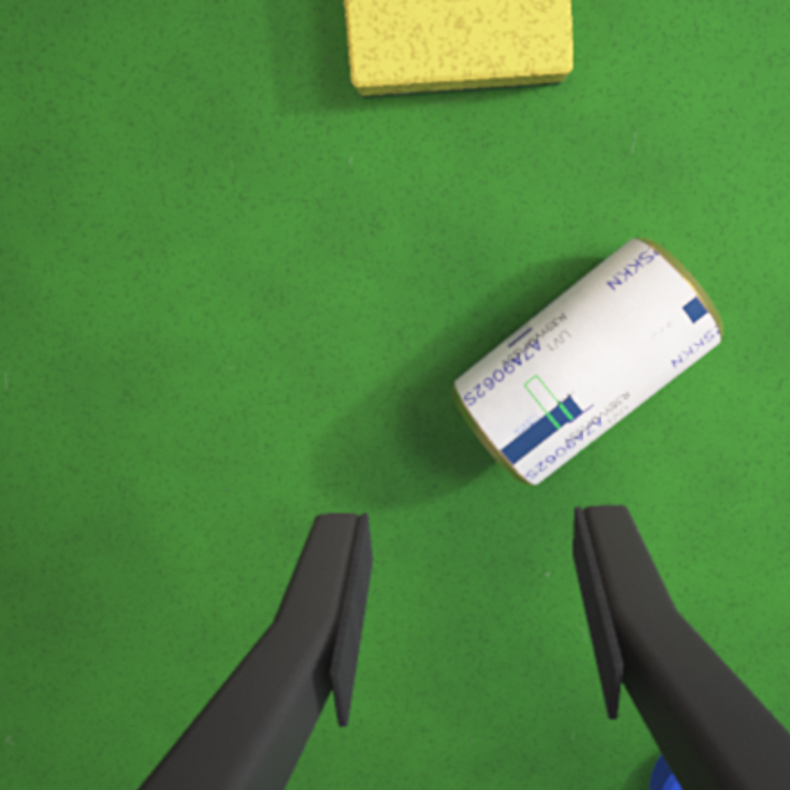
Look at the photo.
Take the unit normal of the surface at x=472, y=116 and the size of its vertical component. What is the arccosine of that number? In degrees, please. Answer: 0
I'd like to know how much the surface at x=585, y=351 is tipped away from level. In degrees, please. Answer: 20
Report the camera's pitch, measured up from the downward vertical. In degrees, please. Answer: 14
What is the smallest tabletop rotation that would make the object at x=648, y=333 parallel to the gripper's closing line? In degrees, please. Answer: 37
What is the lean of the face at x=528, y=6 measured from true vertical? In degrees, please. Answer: 90
